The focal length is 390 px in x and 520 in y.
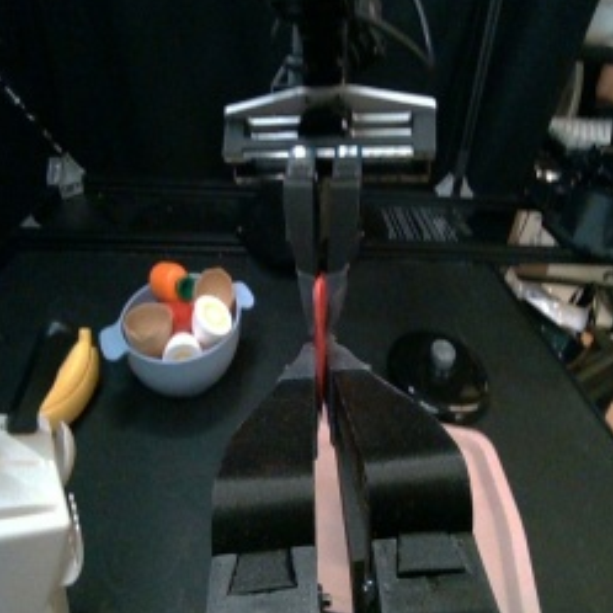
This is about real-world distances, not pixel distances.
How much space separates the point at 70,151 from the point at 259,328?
26.28 inches

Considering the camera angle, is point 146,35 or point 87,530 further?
point 146,35

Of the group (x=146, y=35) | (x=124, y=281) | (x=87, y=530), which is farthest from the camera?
(x=146, y=35)

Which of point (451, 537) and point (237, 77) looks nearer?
point (451, 537)

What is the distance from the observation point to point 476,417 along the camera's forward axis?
436mm

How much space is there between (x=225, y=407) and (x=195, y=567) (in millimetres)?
143

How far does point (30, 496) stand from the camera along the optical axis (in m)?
0.217

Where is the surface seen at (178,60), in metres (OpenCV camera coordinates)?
(-0.274, -0.396, 0.822)

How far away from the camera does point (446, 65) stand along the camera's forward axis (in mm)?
821

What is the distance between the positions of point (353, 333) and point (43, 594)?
39.7 cm

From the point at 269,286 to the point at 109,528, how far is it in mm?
347

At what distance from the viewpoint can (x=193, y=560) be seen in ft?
1.051

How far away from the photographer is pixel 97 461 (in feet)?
1.236

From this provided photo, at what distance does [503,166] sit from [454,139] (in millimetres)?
130

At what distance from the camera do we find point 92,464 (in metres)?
0.375

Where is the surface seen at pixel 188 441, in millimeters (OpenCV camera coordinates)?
(-123, 106, 401)

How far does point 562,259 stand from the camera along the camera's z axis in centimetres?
73.0

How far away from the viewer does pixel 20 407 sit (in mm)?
238

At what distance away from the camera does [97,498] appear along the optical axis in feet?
1.153

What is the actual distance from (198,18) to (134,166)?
0.295m

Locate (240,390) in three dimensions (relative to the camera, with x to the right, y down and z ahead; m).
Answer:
(-0.078, 0.074, 0.458)

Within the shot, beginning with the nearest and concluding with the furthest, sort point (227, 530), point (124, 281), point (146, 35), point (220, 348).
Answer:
1. point (227, 530)
2. point (220, 348)
3. point (124, 281)
4. point (146, 35)
